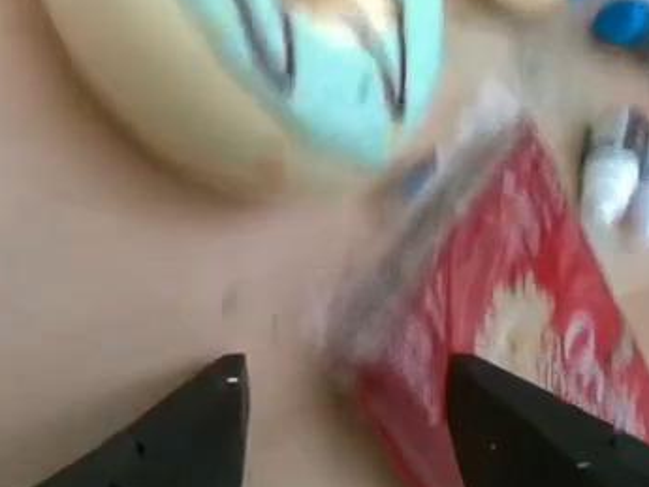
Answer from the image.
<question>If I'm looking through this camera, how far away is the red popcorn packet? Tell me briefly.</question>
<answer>Somewhere near 0.145 meters.</answer>
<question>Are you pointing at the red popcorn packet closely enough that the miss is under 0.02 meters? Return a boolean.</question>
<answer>False</answer>
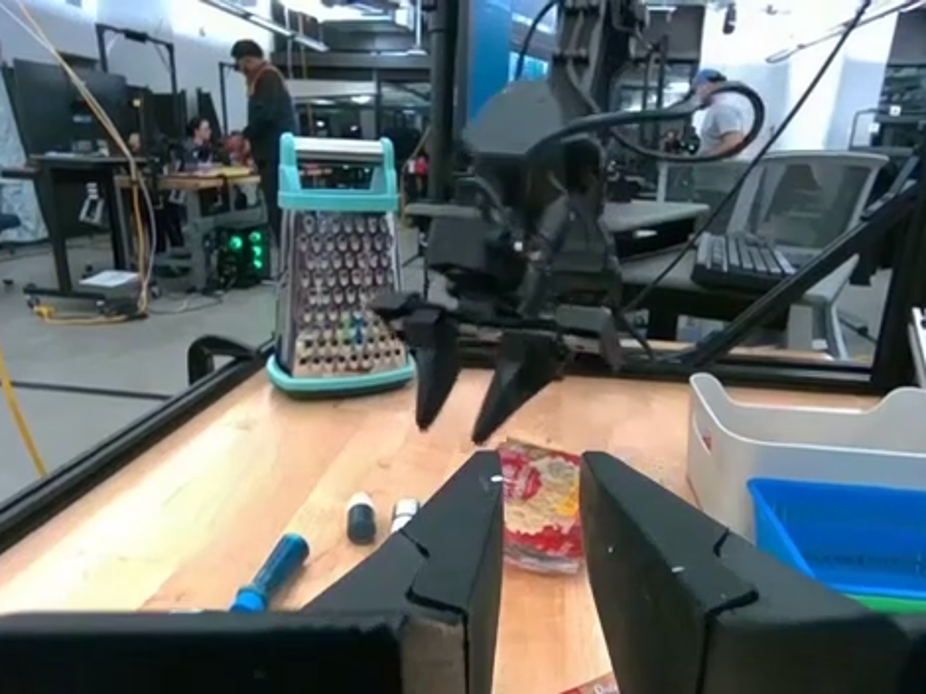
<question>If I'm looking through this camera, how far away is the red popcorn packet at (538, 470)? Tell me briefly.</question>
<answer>Somewhere near 0.495 meters.</answer>
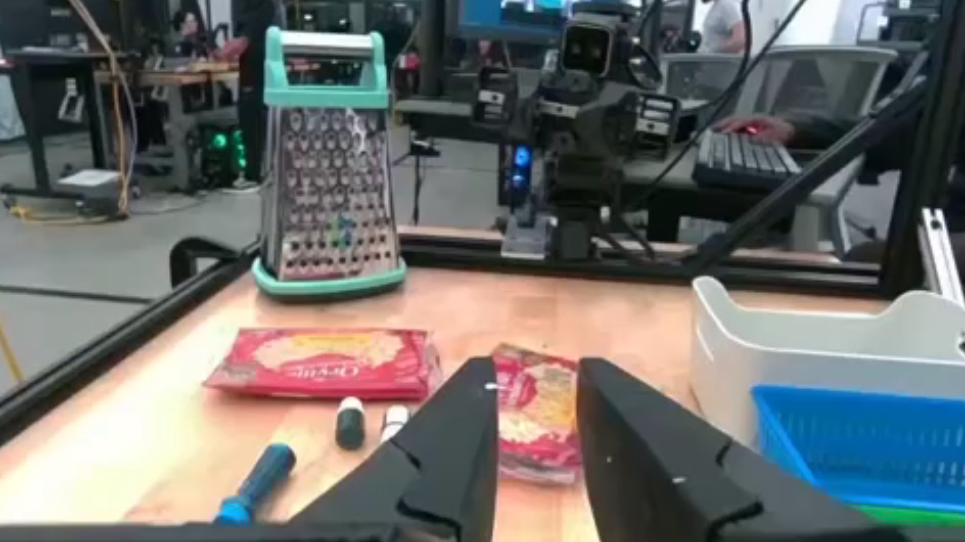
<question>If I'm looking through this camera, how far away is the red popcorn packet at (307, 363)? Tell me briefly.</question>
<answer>Somewhere near 0.503 meters.</answer>
